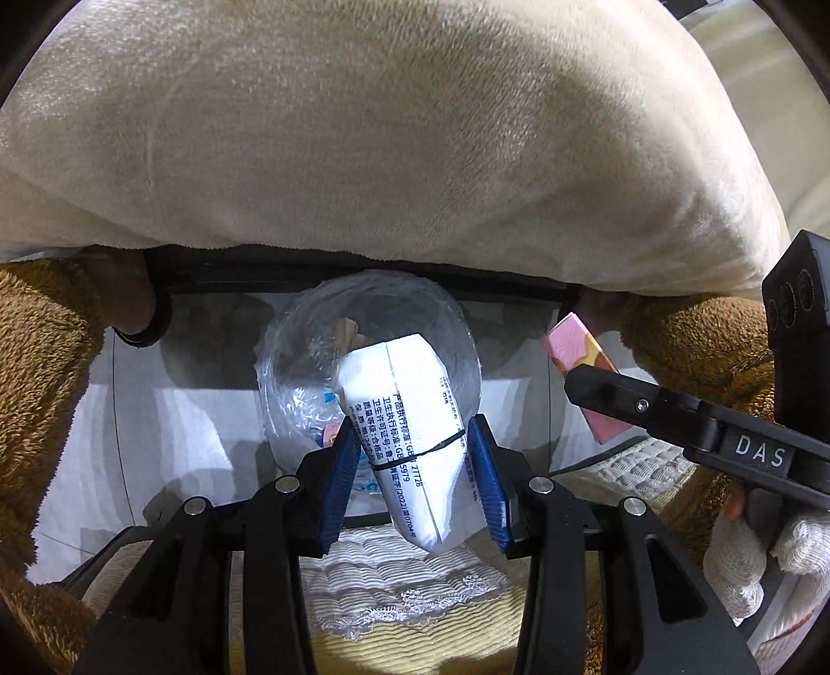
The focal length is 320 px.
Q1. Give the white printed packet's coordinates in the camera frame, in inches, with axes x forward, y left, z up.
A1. 4.0, 0.3, -0.5

